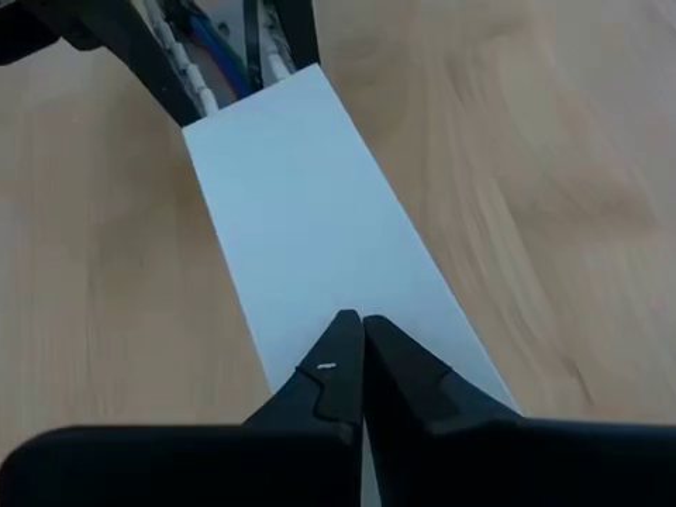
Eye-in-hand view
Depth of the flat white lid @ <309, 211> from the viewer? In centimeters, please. Close to 12 centimeters.
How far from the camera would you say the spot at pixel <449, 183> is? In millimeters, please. Depth: 168 millimeters.
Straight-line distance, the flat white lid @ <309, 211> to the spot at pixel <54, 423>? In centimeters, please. That's roughly 13 centimeters.
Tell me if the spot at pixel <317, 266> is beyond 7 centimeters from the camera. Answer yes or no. yes
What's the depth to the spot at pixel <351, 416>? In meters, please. I'd say 0.06 meters.
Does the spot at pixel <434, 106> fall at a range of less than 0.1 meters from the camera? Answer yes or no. no
